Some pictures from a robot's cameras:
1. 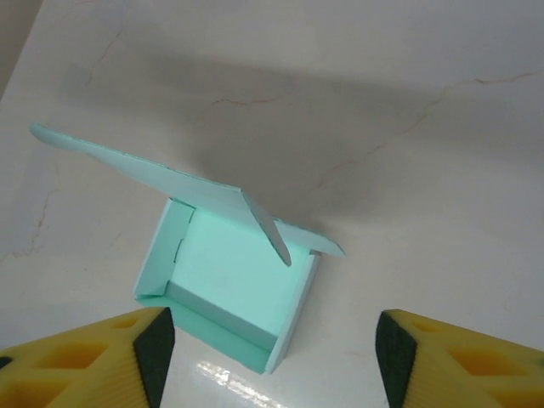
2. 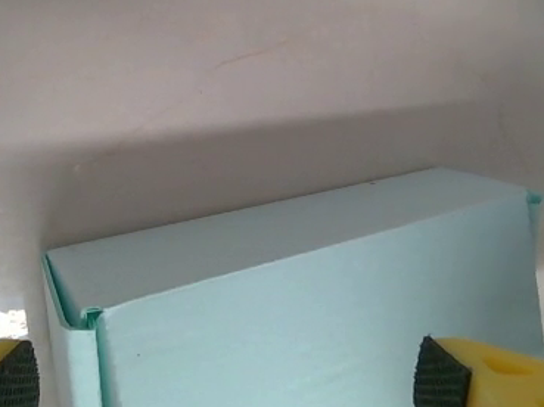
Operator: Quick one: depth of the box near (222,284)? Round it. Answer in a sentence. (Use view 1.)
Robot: I'd estimate 33 centimeters.
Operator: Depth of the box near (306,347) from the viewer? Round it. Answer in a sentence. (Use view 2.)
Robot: Its depth is about 16 centimeters.
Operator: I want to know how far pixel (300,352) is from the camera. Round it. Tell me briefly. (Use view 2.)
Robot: About 16 centimeters.
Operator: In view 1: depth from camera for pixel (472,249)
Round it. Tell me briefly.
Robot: Roughly 26 centimeters from the viewpoint.
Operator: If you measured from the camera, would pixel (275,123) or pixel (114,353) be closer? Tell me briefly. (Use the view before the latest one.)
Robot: Pixel (114,353), it seems.
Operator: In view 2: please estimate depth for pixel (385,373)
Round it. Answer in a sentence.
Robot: Its depth is about 17 centimeters.
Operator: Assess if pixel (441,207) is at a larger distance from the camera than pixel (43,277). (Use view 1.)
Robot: No
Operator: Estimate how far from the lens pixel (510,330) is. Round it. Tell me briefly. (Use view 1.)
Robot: Maybe 24 centimeters.
